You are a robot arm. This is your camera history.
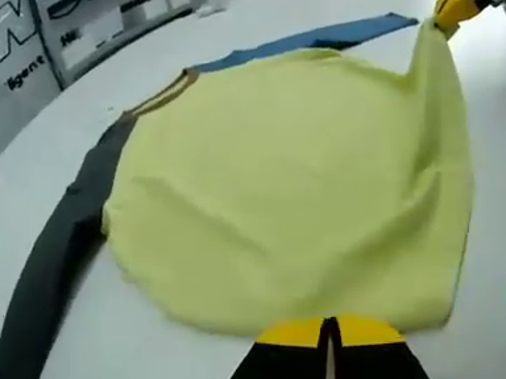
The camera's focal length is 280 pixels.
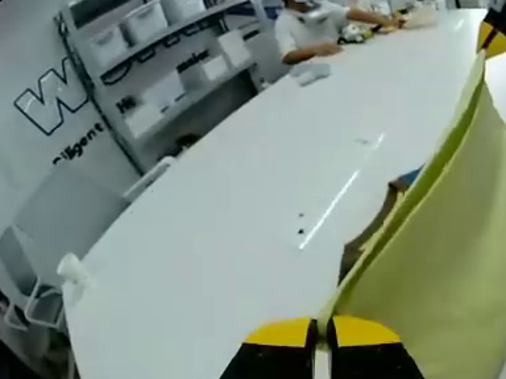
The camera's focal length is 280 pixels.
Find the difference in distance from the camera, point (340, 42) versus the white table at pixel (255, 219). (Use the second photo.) Around 29.1 in, I think.
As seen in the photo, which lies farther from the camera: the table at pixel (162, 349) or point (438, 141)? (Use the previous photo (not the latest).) The farther one is point (438, 141).
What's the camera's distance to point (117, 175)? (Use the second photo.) 87.9 in.
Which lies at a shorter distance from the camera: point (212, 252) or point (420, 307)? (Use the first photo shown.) Point (420, 307) is nearer the lens.
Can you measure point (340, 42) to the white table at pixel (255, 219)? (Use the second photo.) My estimate is 45.3 in.
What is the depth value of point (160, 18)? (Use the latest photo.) Its depth is about 64.8 in.
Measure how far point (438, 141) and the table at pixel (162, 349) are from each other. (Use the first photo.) roughly 9.5 in
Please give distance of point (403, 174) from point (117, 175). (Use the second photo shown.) Roughly 91.9 in.
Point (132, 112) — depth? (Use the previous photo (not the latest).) Depth: 14.6 in.
